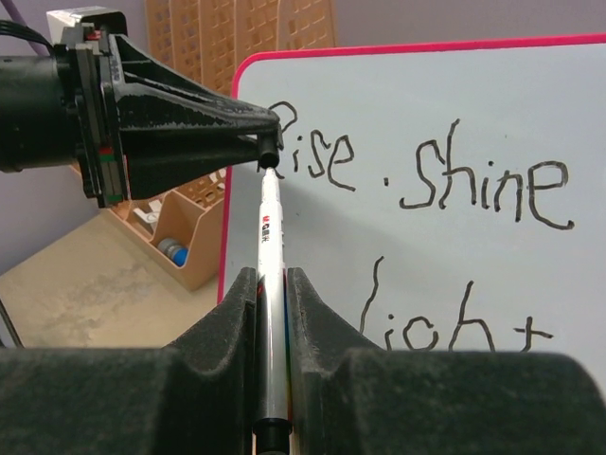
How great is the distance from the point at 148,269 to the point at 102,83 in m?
0.425

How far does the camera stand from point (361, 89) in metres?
0.293

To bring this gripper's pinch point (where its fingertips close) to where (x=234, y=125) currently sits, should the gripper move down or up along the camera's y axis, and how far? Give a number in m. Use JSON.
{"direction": "up", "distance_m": 0.068}

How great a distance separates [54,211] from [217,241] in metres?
0.352

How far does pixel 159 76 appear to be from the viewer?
22.2 cm

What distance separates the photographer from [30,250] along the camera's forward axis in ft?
2.149

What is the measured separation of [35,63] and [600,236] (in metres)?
0.315

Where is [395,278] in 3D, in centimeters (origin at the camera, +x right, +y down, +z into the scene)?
(6.4, 3.6, 29.3)

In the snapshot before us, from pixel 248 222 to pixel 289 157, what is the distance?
0.062 metres

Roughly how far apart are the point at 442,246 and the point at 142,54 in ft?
0.720

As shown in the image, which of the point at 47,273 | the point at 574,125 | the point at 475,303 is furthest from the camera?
the point at 47,273

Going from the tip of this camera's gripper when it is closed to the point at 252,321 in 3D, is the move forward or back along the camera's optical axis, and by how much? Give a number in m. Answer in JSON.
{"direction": "back", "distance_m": 0.056}

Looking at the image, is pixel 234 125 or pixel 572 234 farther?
pixel 572 234

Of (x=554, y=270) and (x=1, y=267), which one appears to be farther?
(x=1, y=267)

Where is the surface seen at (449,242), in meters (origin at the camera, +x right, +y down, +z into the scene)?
(0.096, 0.010, 0.277)

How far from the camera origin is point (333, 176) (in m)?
0.305

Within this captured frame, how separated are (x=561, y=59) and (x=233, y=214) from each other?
0.798ft

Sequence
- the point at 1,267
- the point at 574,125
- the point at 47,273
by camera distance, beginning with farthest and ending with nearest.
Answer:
the point at 1,267
the point at 47,273
the point at 574,125

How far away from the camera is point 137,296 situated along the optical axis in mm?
522

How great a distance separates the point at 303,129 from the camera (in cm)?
31.2

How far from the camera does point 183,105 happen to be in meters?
0.187

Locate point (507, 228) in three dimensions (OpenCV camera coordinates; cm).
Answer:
(12.7, 0.1, 26.4)

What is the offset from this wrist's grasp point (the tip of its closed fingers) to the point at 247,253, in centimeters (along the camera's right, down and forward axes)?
(-3.5, 0.4, 18.9)

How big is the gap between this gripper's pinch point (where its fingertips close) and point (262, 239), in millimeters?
15

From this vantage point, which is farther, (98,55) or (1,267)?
(1,267)

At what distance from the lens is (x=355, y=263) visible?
30.3cm

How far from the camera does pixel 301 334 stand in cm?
8.6
